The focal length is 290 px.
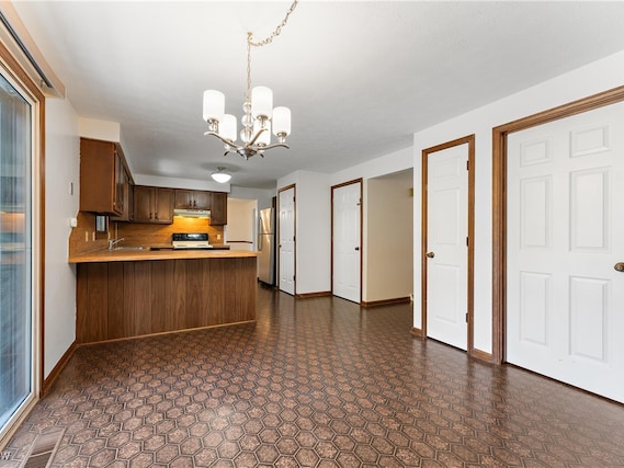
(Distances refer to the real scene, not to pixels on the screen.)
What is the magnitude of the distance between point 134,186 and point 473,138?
5.62 metres

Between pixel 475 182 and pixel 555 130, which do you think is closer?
pixel 555 130

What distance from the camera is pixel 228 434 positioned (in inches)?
63.0

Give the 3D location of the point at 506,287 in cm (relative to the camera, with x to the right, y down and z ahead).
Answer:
(171, 47, 265)

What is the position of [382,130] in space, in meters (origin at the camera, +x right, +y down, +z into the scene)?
(0.80, -1.18, 3.38)

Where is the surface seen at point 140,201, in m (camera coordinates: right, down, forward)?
(-3.35, -0.64, 5.58)

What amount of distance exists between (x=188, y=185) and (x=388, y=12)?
5.47m

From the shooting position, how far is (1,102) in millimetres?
1534

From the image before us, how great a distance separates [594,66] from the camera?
2.09 meters

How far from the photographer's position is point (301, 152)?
13.7 feet

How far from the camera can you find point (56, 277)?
2231 mm

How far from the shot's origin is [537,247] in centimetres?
246

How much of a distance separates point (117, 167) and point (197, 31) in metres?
2.18

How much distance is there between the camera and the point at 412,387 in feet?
7.17

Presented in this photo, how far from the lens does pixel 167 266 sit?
330 cm

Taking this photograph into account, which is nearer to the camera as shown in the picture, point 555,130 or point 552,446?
point 552,446

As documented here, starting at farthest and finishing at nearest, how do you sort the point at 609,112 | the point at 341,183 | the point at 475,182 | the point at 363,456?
the point at 341,183
the point at 475,182
the point at 609,112
the point at 363,456

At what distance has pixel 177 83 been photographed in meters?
2.26

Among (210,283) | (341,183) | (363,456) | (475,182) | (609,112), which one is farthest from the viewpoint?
(341,183)

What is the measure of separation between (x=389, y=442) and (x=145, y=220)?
18.4 ft

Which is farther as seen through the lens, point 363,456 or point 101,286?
point 101,286

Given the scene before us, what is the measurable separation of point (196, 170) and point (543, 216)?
16.5 feet

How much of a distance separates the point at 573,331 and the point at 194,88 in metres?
3.46
